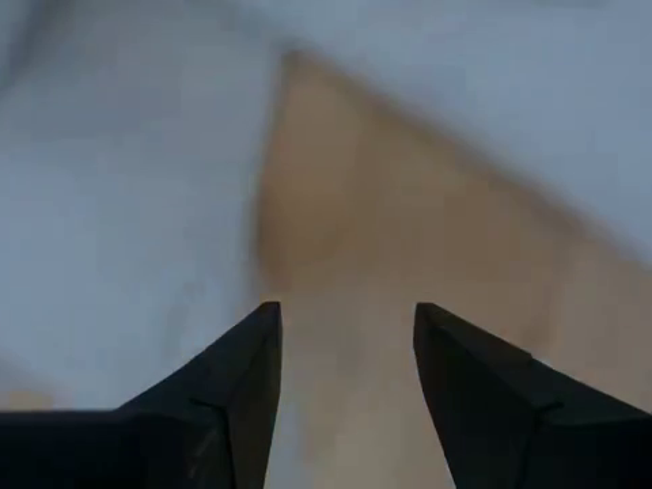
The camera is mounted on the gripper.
(1) Between the surface at x=577, y=65 and the surface at x=340, y=427, which is nearer the lens?
Solution: surface at x=577, y=65
(2) Depth to the surface at x=614, y=220, please. [centimetres] Just the number.
Solution: 15.3
(3) I want to know how far the surface at x=557, y=46 is from the camera. [centimetres] Just the number.
Solution: 14.0
